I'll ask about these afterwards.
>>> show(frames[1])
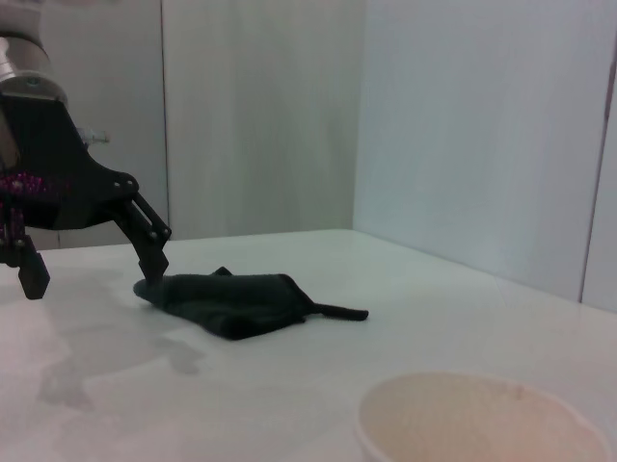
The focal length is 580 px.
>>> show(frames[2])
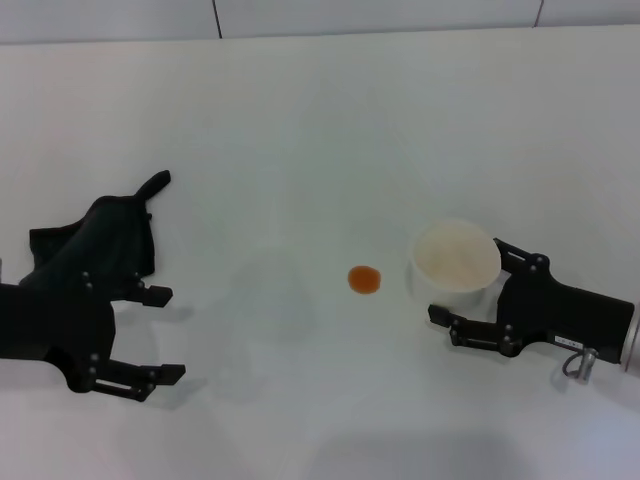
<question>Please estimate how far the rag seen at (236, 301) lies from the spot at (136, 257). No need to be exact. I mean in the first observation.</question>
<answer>Looks like 0.25 meters.</answer>
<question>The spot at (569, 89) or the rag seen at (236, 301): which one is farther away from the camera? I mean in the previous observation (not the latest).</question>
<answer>the spot at (569, 89)</answer>
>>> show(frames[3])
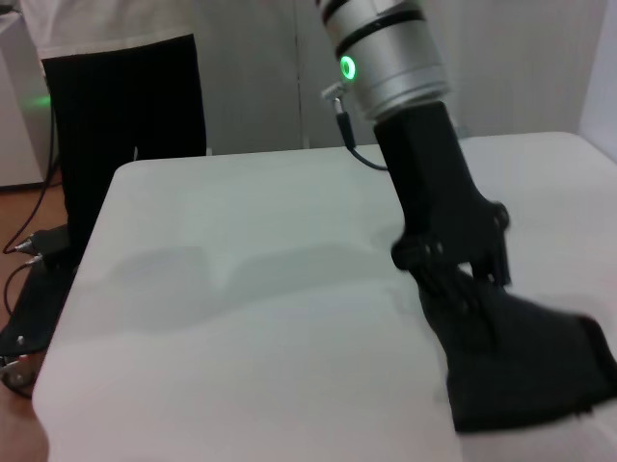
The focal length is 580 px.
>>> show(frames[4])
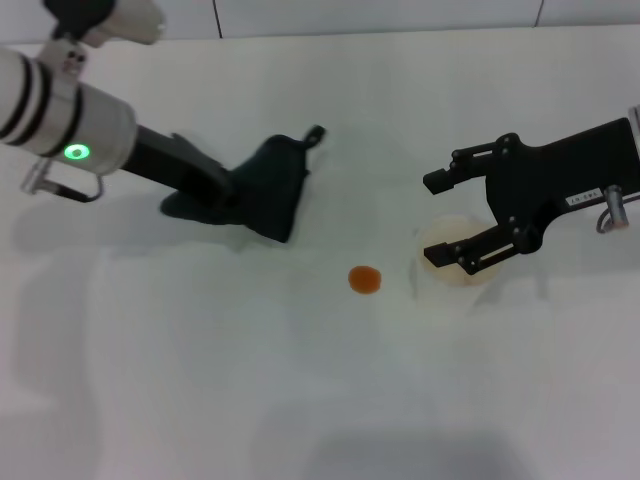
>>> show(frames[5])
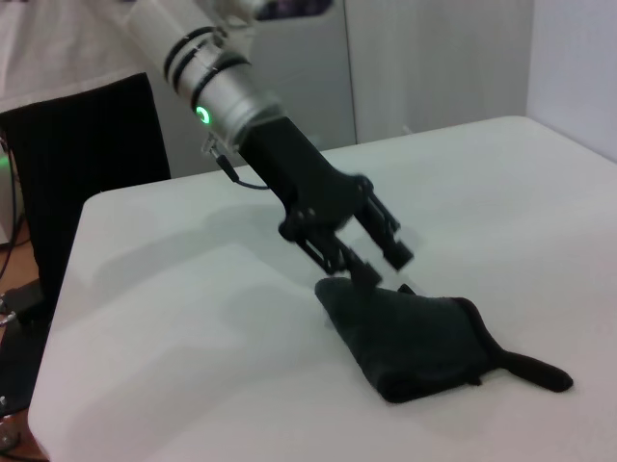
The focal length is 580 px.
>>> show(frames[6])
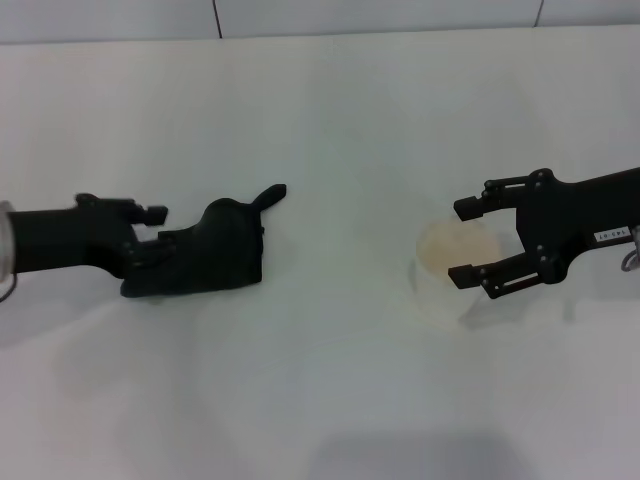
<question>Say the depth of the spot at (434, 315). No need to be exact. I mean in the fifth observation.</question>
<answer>The camera is 0.42 meters from the spot at (434, 315).</answer>
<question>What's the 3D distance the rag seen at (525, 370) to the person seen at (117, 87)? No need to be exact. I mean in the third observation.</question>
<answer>About 1.16 meters apart.</answer>
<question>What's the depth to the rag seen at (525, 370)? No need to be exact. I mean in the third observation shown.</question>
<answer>Looks like 0.31 meters.</answer>
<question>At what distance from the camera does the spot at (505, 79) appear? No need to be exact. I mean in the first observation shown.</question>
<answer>The spot at (505, 79) sits about 0.62 meters away.</answer>
